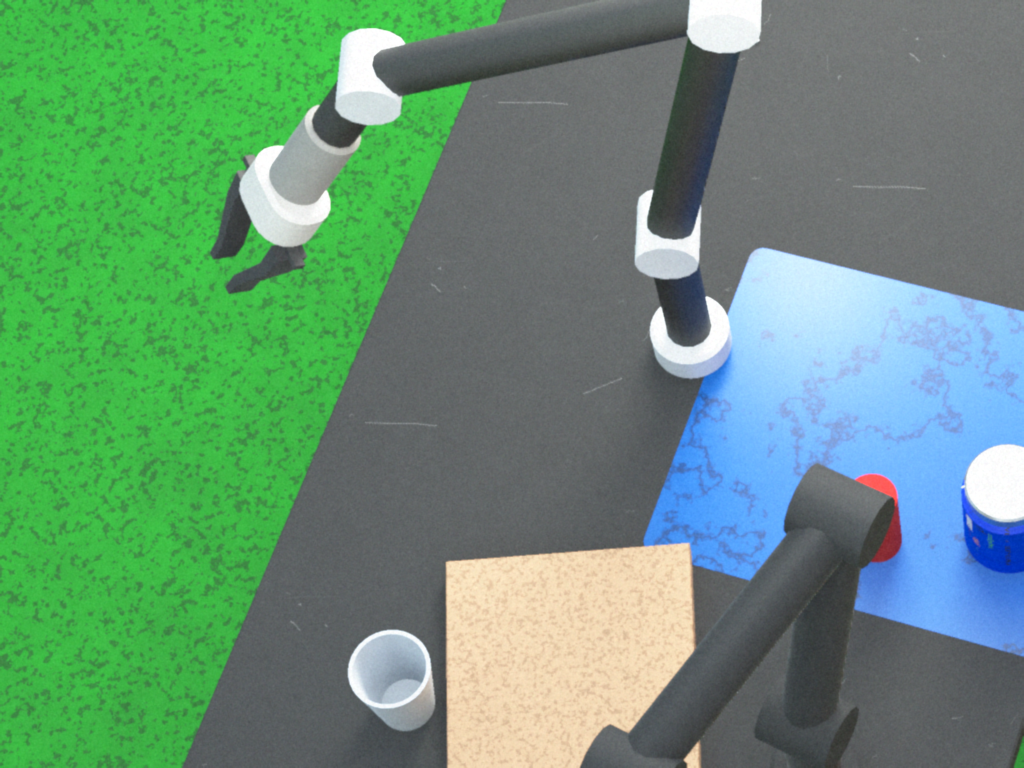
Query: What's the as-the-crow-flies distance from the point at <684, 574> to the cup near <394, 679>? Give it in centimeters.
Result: 26 cm
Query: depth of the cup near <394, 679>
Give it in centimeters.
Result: 269 cm
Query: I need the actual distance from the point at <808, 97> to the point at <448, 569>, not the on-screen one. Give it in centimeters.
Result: 55 cm
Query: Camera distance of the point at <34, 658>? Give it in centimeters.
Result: 372 cm
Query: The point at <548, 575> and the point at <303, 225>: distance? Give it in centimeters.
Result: 36 cm
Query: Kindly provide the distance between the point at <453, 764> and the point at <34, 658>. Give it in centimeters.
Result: 119 cm
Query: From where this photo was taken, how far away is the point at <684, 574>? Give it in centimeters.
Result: 268 cm
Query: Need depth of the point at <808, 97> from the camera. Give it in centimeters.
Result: 290 cm
